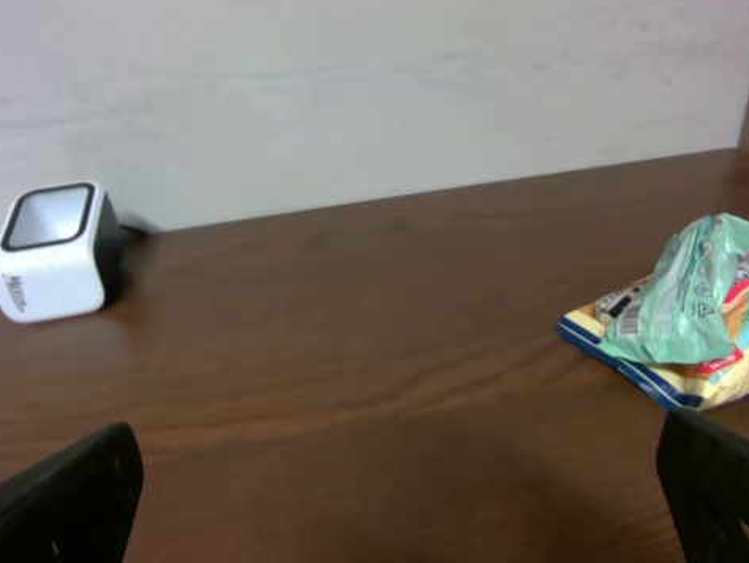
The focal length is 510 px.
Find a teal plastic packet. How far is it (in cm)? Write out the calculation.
Pixel: (669, 328)
Edge pixels: (662, 362), (704, 217)
Apparent size = sqrt((704 - 662)^2 + (362 - 217)^2) = 151 px
Real size: about 9.3 cm
Distance from the camera = focal length * real size / apparent size = 510 * 9.3 / 151 = 31.4 cm
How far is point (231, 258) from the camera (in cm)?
51.1
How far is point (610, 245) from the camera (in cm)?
46.6
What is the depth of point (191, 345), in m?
0.40
